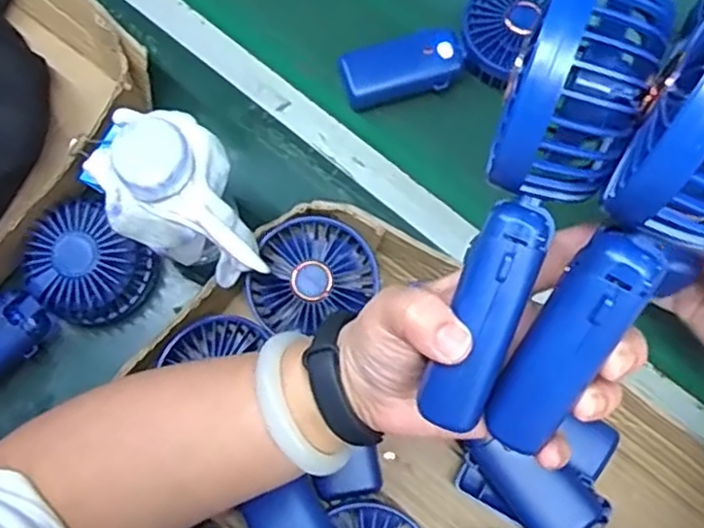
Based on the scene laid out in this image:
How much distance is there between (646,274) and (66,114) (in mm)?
451

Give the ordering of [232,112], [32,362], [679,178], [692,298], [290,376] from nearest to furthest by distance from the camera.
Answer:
[679,178] < [290,376] < [692,298] < [32,362] < [232,112]

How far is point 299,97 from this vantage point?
0.544 m

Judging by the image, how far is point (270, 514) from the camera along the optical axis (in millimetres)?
400

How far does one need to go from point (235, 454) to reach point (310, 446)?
37 millimetres

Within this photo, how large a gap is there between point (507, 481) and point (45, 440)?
0.273 m

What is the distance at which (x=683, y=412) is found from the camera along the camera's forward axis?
1.603 feet

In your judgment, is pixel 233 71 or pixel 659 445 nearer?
pixel 659 445

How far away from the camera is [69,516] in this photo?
0.334m

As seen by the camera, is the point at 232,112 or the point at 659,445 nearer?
the point at 659,445

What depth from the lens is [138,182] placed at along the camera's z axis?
367mm

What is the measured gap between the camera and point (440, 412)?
0.277 m

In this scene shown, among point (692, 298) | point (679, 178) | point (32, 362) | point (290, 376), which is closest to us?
point (679, 178)

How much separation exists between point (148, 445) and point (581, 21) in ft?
0.891

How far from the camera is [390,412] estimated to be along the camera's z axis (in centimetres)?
32.2

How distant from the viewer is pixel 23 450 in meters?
0.354

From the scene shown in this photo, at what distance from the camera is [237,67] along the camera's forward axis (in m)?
0.533

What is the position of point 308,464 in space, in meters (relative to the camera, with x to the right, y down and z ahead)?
(-0.022, 0.101, 0.343)

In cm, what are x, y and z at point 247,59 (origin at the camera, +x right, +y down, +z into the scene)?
(-8.3, -16.2, 53.8)

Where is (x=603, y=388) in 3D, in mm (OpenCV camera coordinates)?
(100, 50, 279)

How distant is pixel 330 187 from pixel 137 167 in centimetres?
17.8

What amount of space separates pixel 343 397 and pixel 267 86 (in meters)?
0.298
